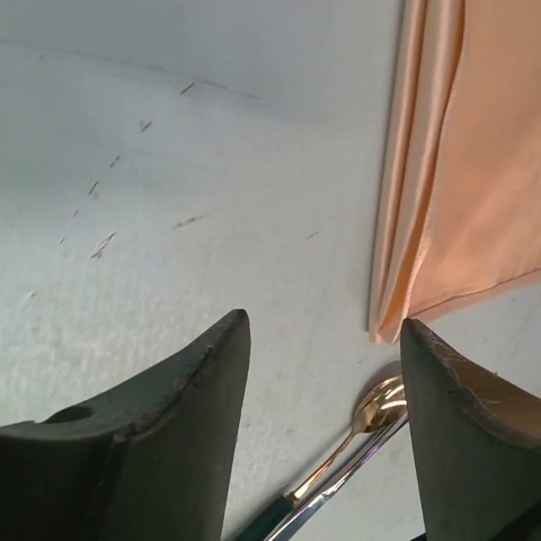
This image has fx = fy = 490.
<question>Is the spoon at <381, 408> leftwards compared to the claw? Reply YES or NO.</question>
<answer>NO</answer>
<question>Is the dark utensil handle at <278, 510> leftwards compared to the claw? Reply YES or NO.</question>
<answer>YES</answer>
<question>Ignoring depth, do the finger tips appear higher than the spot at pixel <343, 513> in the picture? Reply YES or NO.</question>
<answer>YES</answer>
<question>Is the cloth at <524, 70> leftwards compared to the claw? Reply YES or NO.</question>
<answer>NO</answer>
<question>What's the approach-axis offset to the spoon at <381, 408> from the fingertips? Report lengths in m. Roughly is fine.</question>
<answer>0.04 m</answer>
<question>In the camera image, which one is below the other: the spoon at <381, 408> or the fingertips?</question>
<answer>the spoon at <381, 408></answer>
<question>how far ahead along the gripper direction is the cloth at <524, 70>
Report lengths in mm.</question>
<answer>170 mm</answer>
